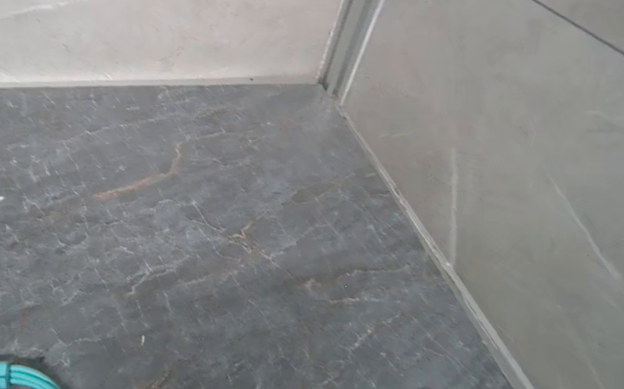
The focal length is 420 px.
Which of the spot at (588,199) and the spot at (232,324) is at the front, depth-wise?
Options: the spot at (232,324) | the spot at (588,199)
the spot at (232,324)

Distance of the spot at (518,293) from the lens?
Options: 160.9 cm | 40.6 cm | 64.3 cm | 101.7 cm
40.6 cm

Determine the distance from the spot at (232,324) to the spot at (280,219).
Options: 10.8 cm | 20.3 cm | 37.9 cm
10.8 cm

